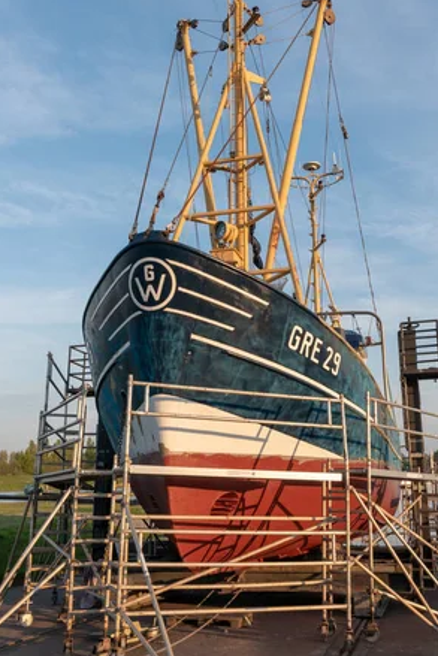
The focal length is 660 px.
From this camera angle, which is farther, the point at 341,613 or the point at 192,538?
the point at 341,613

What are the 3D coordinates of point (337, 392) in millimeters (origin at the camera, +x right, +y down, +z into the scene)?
(2123, 1156, 11758)

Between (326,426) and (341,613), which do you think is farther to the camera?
(341,613)

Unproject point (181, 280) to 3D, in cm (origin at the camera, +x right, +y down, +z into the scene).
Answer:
(-55, -70, 977)

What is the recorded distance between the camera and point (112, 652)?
8005 millimetres

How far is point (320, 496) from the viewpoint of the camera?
11.0 m

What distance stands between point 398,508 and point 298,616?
9.73m

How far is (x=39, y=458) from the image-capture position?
12015 millimetres

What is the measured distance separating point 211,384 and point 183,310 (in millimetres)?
1212

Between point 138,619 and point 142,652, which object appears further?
point 138,619

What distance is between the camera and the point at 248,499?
1002 centimetres

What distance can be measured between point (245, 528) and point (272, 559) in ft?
5.76

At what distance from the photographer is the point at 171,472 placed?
8.47 m

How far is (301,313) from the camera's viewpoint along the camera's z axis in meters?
11.0

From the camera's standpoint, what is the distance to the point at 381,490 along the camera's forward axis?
46.3 feet

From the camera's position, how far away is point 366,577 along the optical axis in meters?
11.5

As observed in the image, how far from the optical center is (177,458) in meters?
9.45

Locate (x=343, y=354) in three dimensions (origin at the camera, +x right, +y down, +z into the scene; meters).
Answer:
(2.31, 0.50, 12.18)

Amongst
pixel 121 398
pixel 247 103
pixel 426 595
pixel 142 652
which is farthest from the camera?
pixel 247 103

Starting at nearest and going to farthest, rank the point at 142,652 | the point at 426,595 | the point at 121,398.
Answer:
1. the point at 142,652
2. the point at 121,398
3. the point at 426,595

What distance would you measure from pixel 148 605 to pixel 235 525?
124 inches

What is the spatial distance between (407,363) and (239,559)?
878cm

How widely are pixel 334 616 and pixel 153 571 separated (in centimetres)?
354
